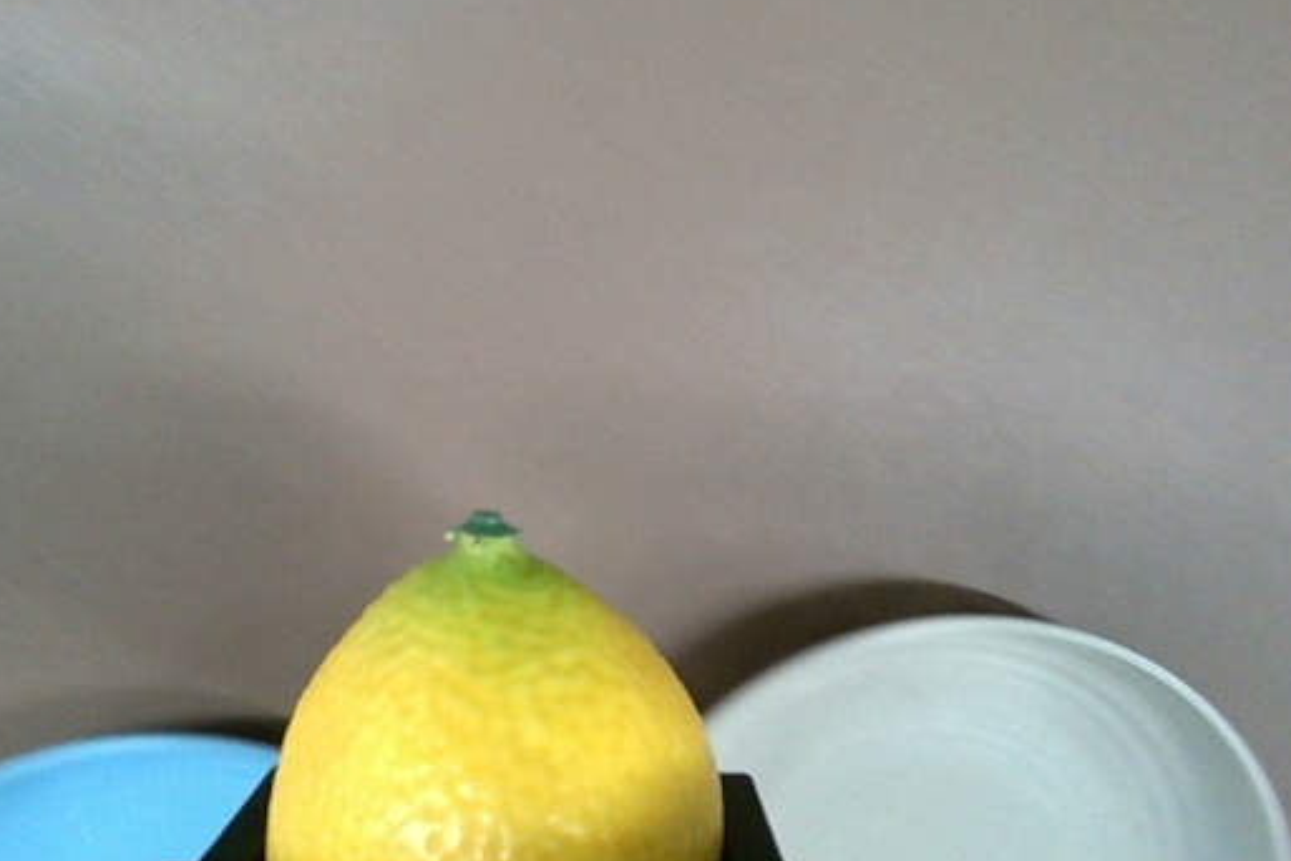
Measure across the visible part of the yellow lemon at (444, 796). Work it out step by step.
Physical size ≈ 5.7 cm
Edges: (273, 796), (718, 796)
Size in the image = 718 − 273 = 445 px
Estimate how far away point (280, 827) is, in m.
0.121
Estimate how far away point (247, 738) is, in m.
0.265
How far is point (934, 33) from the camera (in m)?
0.240
